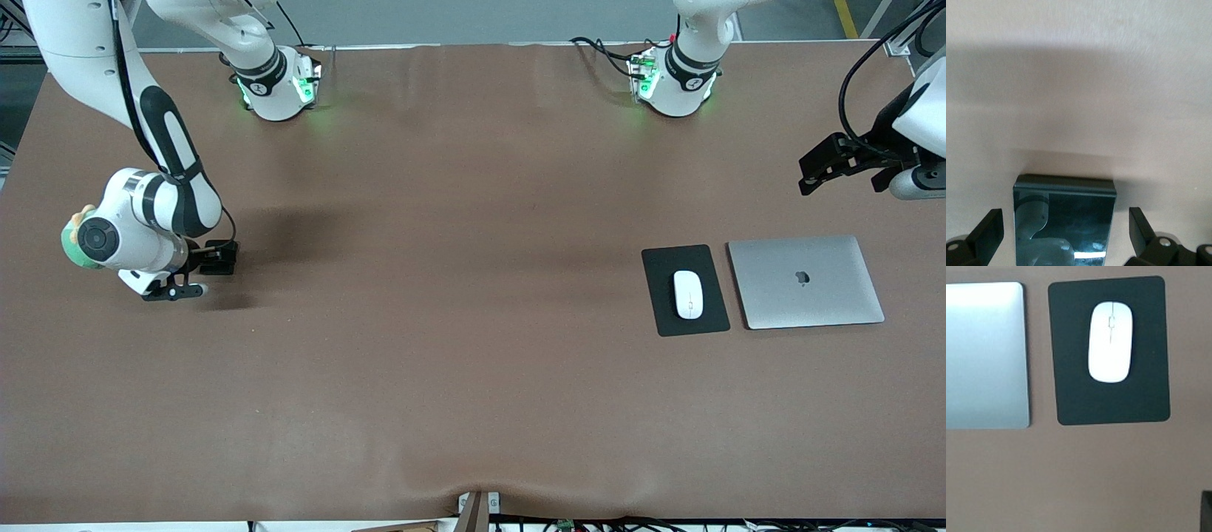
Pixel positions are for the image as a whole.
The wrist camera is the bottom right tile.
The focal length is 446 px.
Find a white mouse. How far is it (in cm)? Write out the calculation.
Location: (1110, 343)
Opposite edges: (1110, 302), (1110, 382)
Span in pixels = 382 − 302 = 80 px
Actual span ≈ 11.3 cm
Distance from the camera = focal length × actual span ÷ span in pixels = 446 × 11.3 ÷ 80 = 63.0 cm
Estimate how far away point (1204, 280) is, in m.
0.620
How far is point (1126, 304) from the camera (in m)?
0.628
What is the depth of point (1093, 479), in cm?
66.5
